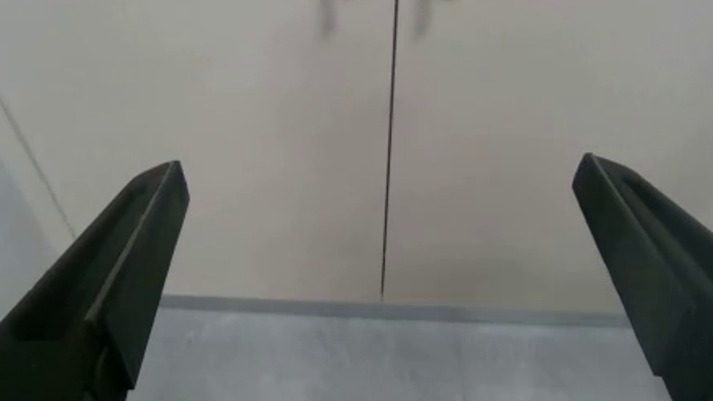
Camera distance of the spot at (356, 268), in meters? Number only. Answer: 0.653
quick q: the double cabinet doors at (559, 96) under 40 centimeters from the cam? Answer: no
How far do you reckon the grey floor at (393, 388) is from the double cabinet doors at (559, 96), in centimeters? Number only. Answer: 45.4
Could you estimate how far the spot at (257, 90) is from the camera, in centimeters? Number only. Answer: 48.0
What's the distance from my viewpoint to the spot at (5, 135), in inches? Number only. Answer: 20.5
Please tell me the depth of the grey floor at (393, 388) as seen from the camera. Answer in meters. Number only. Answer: 0.737
